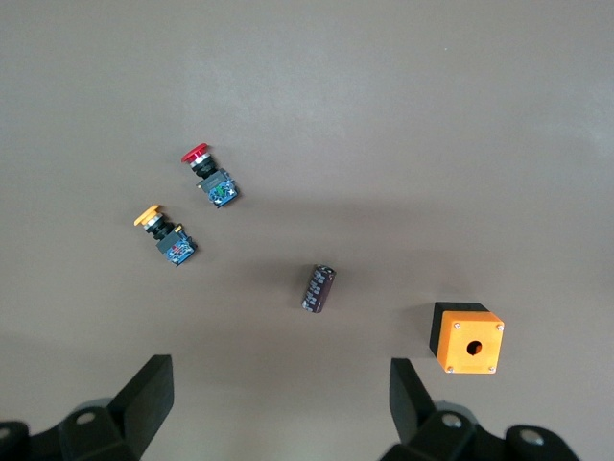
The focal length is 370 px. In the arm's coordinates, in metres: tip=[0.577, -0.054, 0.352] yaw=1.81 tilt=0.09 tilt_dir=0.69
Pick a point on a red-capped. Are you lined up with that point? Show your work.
Red-capped: at (199, 151)
Going straight down, the gripper lands at: (289, 226)
Error right in the image ≈ -0.109 m
Error up in the image ≈ 0.103 m
Image right, in the arm's axes = (cos(yaw), sin(yaw)) = (cos(1.81), sin(1.81)) = (-0.237, 0.972)
Image up, in the arm's axes = (-sin(yaw), cos(yaw)) = (-0.972, -0.237)
Move = error right × image right + error up × image up = -0.109 × (-0.237, 0.972) + 0.103 × (-0.972, -0.237) = (-0.074, -0.130) m
Goal = tip + move = (0.577, -0.054) + (-0.074, -0.130) = (0.503, -0.184) m
Length of the move = √((-0.074)² + (-0.130)²) = 0.150 m
Lined up (within 0.02 m)? 0.150 ≥ 0.02, so no
